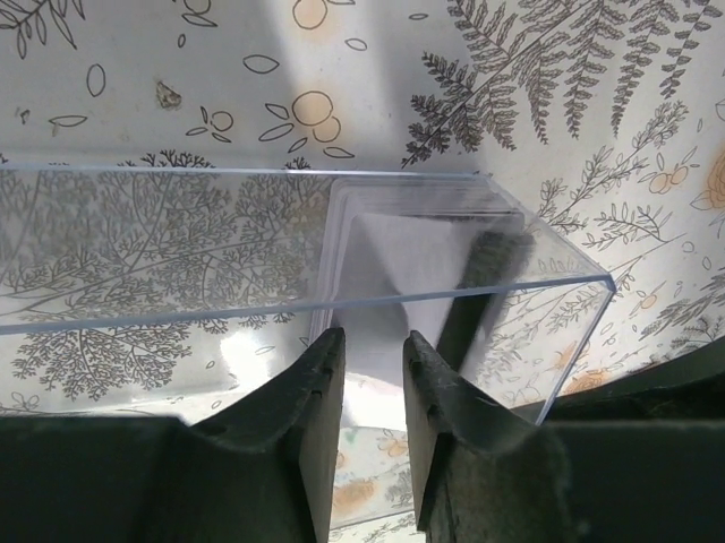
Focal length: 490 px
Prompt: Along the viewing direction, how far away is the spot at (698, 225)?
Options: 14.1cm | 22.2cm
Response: 22.2cm

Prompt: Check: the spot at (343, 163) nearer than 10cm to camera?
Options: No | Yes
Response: No

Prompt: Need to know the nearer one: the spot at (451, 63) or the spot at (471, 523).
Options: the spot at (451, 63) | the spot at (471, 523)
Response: the spot at (471, 523)

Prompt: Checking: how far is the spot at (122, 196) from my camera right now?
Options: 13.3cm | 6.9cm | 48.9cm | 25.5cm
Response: 13.3cm

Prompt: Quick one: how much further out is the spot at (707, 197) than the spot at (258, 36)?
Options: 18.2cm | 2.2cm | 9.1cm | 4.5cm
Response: 9.1cm

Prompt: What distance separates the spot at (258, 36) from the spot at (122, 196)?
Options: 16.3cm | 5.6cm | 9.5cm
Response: 5.6cm

